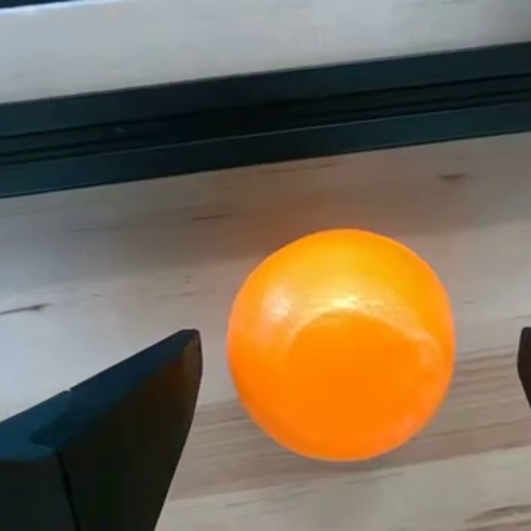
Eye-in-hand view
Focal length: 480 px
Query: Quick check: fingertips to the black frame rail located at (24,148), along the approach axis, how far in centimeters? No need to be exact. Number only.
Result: 2
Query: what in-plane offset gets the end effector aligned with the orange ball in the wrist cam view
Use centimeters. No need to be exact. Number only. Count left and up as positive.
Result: (1, 1)
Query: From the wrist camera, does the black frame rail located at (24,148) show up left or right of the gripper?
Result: left
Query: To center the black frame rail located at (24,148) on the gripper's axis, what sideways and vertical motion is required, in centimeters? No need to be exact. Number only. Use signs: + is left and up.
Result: (8, 4)
